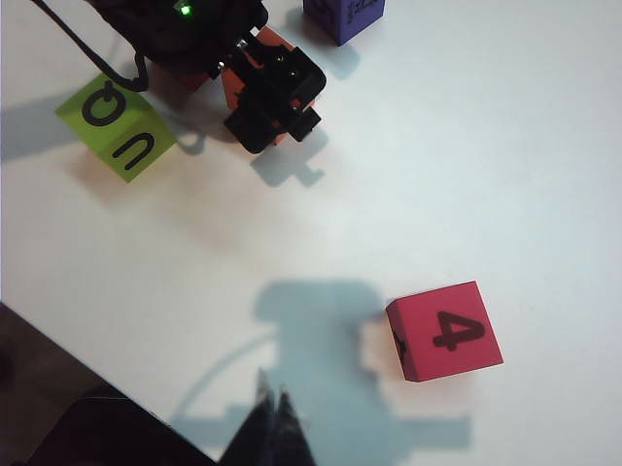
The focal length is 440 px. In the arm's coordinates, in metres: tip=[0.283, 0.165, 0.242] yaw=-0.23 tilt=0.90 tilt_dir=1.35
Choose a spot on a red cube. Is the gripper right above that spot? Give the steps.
Red cube: pixel (443, 337)
Spot straight below the gripper: (311, 394)
Error right in the picture: about 0.078 m
Error up in the picture: about 0.034 m
Picture right, in the arm's axes = (cos(yaw), sin(yaw)) = (cos(-0.23), sin(-0.23)) = (0.974, -0.228)
Picture up, in the arm's axes = (-sin(yaw), cos(yaw)) = (0.228, 0.974)
Move = error right * picture right + error up * picture up = 0.078 * (0.974, -0.228) + 0.034 * (0.228, 0.974) = (0.084, 0.015) m
New position = tip + move = (0.283, 0.165) + (0.084, 0.015) = (0.367, 0.180) m
Distance to move = sqrt(0.084^2 + 0.015^2) = 0.085 m
Lined up (within 0.02 m)? 0.085 >= 0.02, so no
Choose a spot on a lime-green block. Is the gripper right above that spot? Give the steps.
Lime-green block: pixel (118, 123)
Spot straight below the gripper: (311, 394)
Error right in the picture: about -0.137 m
Error up in the picture: about 0.175 m
Picture right, in the arm's axes = (cos(yaw), sin(yaw)) = (cos(-0.23), sin(-0.23)) = (0.974, -0.228)
Picture up, in the arm's axes = (-sin(yaw), cos(yaw)) = (0.228, 0.974)
Move = error right * picture right + error up * picture up = -0.137 * (0.974, -0.228) + 0.175 * (0.228, 0.974) = (-0.094, 0.202) m
New position = tip + move = (0.283, 0.165) + (-0.094, 0.202) = (0.189, 0.367) m
Distance to move = sqrt((-0.094)^2 + 0.202^2) = 0.223 m
Lined up (within 0.02 m)? 0.223 >= 0.02, so no
